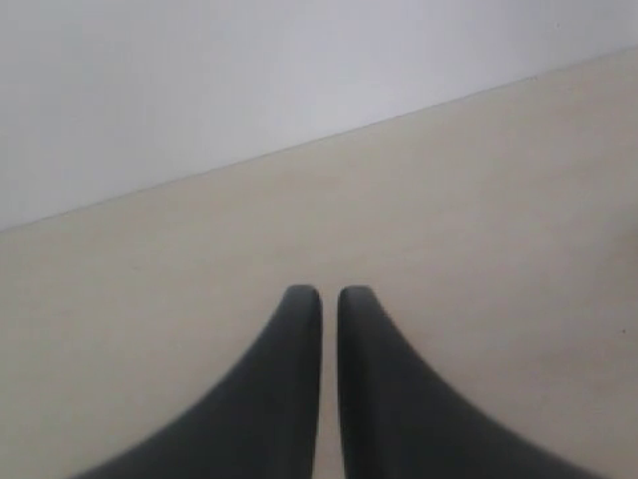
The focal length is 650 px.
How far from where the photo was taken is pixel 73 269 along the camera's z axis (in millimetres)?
617

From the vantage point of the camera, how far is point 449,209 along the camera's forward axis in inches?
20.25

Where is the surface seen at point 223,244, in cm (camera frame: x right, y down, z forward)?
(-8.3, 0.4, 57.4)

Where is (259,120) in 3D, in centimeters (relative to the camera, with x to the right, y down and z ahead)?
(-6.2, -12.4, 67.5)

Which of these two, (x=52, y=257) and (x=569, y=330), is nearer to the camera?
(x=569, y=330)

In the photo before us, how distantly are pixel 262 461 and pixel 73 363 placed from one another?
470mm

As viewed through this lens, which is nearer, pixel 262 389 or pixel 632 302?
pixel 262 389

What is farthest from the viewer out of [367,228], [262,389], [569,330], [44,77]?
[44,77]

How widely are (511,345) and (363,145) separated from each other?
32.4 centimetres

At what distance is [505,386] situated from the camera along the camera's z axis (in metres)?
0.359

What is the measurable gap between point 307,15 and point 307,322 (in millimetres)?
560

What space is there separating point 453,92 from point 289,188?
206mm

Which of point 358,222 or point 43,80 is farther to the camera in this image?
point 43,80

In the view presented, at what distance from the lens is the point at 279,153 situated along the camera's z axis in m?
0.700

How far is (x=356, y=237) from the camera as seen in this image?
52.2 cm

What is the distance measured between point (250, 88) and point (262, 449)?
61.5cm

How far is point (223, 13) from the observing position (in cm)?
60.5

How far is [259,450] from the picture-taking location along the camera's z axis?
0.065 metres

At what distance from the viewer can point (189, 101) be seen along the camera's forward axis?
656 millimetres

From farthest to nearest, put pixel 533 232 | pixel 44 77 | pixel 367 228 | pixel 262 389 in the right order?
pixel 44 77 → pixel 367 228 → pixel 533 232 → pixel 262 389

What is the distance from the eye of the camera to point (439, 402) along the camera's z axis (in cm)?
7.8

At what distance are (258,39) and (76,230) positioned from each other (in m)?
0.273

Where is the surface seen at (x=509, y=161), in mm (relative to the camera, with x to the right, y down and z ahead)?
(162, -66, 548)
